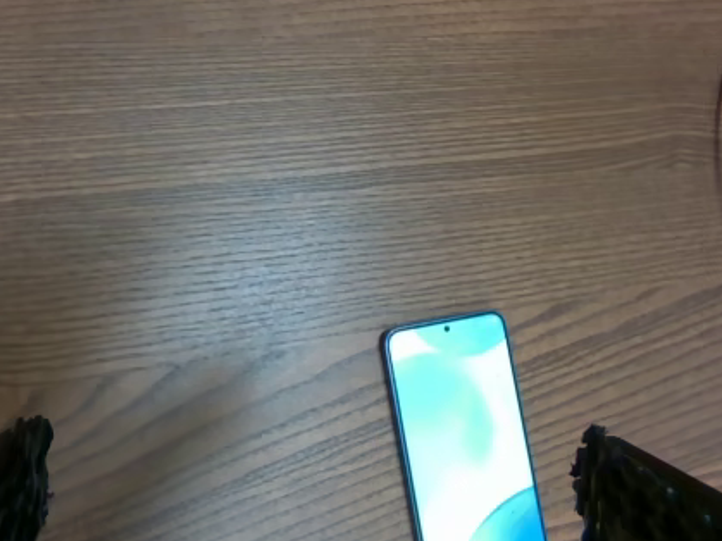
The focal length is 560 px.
how much deeper in the frame is the point at (576, 149) than the point at (302, 374)
0.080 m farther.
Which sits in front relative to the camera, the point at (66, 274) or the point at (6, 466)?
Closer: the point at (6, 466)
The point at (662, 157) and the point at (302, 374): distance?
About 0.293 m.
Relative to the camera, is the point at (605, 304) farther off than the point at (216, 514)?
Yes.
